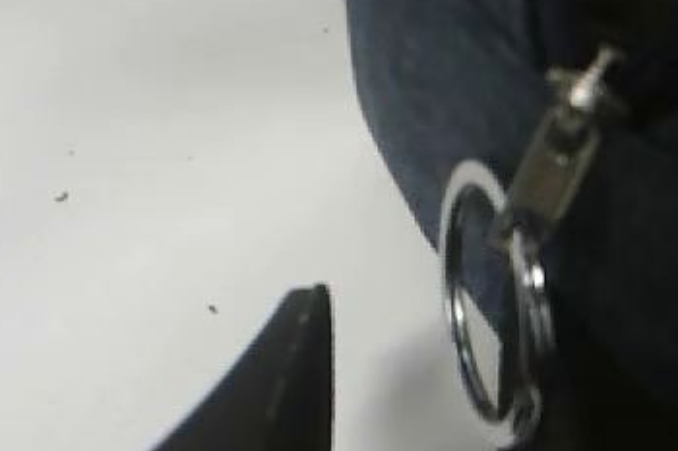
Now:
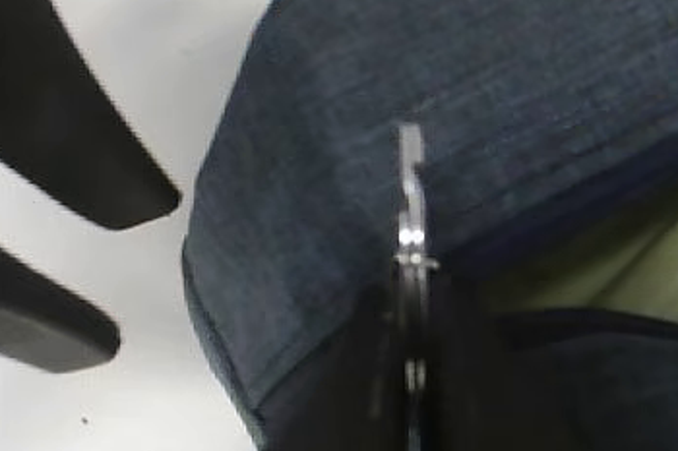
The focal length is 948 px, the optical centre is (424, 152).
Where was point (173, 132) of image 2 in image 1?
out of view
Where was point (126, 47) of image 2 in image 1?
out of view
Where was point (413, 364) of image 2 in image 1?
on the gripper
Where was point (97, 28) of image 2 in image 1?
out of view
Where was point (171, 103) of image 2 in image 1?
out of view
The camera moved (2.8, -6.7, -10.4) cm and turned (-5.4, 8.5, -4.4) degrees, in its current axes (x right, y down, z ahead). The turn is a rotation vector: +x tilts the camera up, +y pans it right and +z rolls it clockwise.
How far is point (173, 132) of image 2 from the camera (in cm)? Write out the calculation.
Same point in image 1: out of view, so can't triangulate
Depth by eye ≈ 31.9 cm
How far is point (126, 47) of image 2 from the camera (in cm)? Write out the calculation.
Same point in image 1: out of view, so can't triangulate
Depth by eye ≈ 33.3 cm
